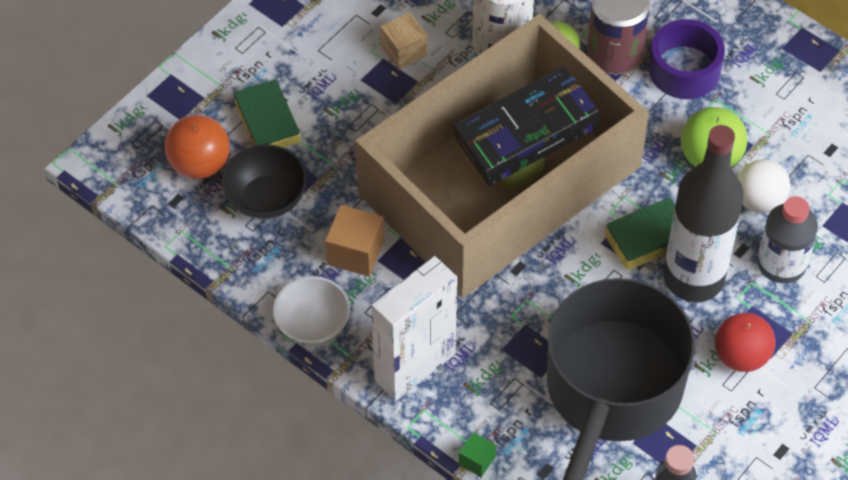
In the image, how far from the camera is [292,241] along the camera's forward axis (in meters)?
2.713

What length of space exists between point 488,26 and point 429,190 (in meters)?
0.228

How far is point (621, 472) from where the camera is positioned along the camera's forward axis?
8.341ft

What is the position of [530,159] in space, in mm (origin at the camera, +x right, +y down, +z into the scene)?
(130, -98, 2663)

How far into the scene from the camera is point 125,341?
3503 millimetres

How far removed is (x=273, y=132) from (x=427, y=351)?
0.393 metres

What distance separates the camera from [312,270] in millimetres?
2690

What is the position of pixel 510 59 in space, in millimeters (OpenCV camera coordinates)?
(109, -228, 2754)

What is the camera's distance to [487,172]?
263.5cm

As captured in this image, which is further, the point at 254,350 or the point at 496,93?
the point at 254,350

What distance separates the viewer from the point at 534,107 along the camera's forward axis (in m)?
2.671

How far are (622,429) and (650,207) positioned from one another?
0.315 metres

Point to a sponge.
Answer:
(642,234)

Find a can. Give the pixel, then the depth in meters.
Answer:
[617, 34], 2.773 meters

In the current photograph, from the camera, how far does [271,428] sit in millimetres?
3418

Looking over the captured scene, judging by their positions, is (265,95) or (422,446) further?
(265,95)

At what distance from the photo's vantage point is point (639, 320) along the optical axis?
2.633 m

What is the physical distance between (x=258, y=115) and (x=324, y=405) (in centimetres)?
77.9

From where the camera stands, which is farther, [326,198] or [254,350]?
[254,350]
